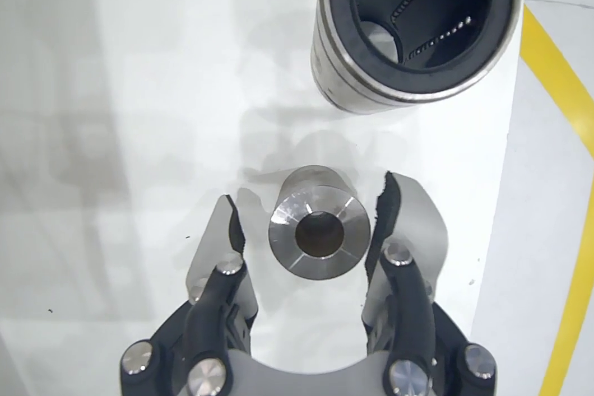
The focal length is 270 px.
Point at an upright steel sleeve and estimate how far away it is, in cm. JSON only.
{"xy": [319, 237], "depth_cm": 9.8}
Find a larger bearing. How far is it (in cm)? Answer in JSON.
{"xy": [415, 11], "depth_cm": 9.3}
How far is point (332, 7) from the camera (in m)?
0.06
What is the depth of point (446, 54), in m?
0.08
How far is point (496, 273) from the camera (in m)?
0.82
